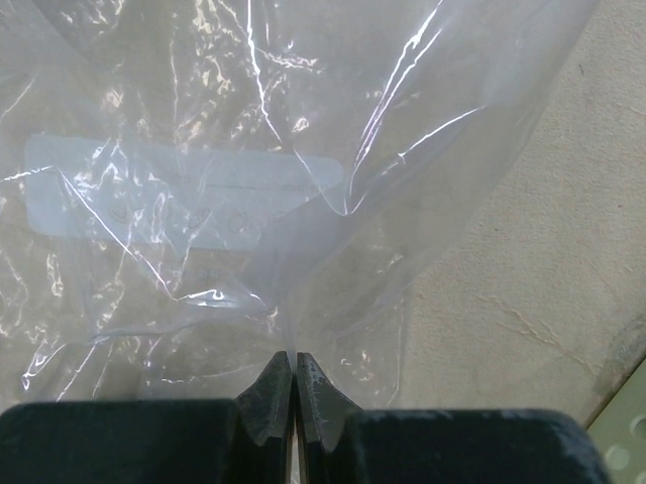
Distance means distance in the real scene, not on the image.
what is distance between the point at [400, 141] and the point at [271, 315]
8.5 cm.

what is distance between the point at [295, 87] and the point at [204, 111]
3.6 cm.

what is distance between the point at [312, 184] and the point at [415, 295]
6.2 cm.

